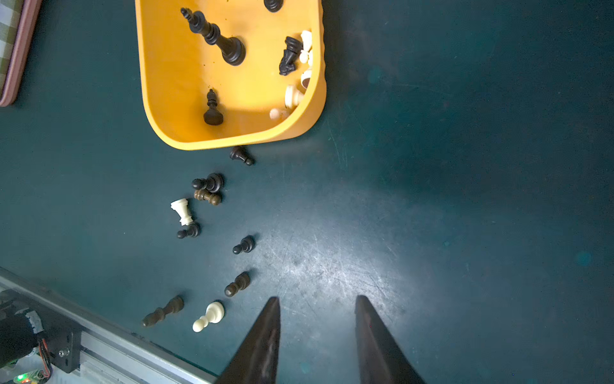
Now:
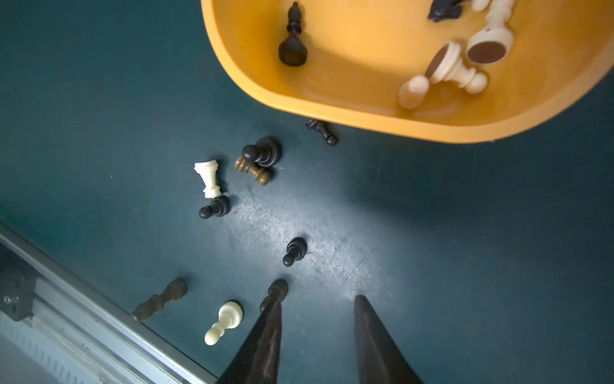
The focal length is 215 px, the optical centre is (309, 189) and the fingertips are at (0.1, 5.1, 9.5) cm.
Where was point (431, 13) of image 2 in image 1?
[280, 72]
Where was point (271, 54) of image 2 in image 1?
[202, 123]
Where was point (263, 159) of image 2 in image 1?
[209, 187]
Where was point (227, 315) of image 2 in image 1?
[211, 310]
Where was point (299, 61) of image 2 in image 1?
[218, 121]
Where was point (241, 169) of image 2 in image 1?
[199, 198]
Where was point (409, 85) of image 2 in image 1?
[270, 115]
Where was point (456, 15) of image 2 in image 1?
[294, 68]
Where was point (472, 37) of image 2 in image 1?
[301, 77]
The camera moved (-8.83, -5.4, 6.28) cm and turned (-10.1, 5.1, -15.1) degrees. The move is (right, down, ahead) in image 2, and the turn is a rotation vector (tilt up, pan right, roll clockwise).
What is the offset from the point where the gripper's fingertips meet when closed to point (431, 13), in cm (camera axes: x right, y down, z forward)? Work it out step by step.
Same point in image 1: (280, 72)
Lens distortion: small
With the camera's turn undone = (280, 72) rotated by (10.1, -5.1, 15.1) degrees = (297, 9)
Parallax in x = 297 - 431 = -134 px
Pixels from centre = 297 - 309 = -12 px
Depth = (focal length · move right - pixels from centre · move ahead) / parallax = (215 · (-8.83) - (-12) · 6.28) / (-134) = (-1898.45 - (-75.36)) / (-134) = -1823.09 / (-134) = 13.6 cm
Right of the camera ≈ 7.7 cm
Down from the camera ≈ -10.3 cm
From the fingertips = (right, down, depth) - fingertips = (7.7, -10.3, 13.6) - (0.1, 5.1, 9.5) = (7.6, -15.4, 4.1) cm
Is that point where the fingertips would close? no
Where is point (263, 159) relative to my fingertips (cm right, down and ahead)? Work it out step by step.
Same point in image 1: (209, 187)
Lens distortion: small
With the camera's turn undone = (209, 187) rotated by (10.1, -5.1, 15.1) degrees = (191, 117)
Parallax in x = 191 - 263 = -72 px
Pixels from centre = 191 - 309 = -118 px
Depth = (focal length · move right - pixels from centre · move ahead) / parallax = (215 · (-8.83) - (-118) · 6.28) / (-72) = (-1898.45 - (-741.04)) / (-72) = -1157.41 / (-72) = 16.1 cm
Right of the camera ≈ -3.5 cm
Down from the camera ≈ -2.0 cm
From the fingertips = (right, down, depth) - fingertips = (-3.5, -2.0, 16.1) - (0.1, 5.1, 9.5) = (-3.6, -7.1, 6.6) cm
Is that point where the fingertips would close? no
